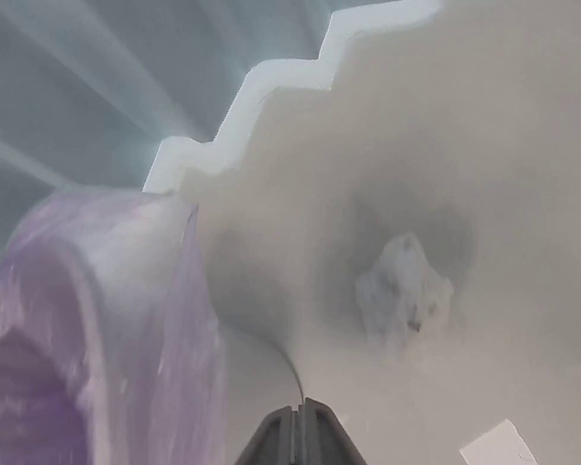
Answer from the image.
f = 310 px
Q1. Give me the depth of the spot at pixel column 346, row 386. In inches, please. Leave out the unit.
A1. 11.1

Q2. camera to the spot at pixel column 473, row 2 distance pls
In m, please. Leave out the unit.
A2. 0.390

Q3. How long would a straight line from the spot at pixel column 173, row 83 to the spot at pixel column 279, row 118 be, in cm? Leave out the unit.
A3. 17.1

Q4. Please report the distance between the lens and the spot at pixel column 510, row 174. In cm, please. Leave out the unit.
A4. 28.5

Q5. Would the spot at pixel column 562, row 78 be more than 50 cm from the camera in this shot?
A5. no

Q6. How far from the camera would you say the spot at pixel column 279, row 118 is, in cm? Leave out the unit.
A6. 48.1

